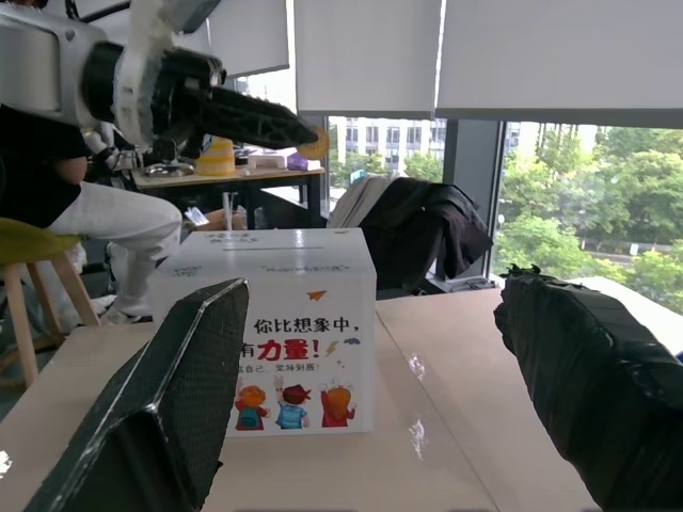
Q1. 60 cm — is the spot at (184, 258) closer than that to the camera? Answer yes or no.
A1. Yes.

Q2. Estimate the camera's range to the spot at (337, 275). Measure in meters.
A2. 0.315

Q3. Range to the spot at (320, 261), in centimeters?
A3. 33.7

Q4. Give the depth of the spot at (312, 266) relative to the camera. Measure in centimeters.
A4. 33.1

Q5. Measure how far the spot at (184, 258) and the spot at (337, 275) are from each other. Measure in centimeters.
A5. 13.2

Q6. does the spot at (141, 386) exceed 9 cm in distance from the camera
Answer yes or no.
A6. No.

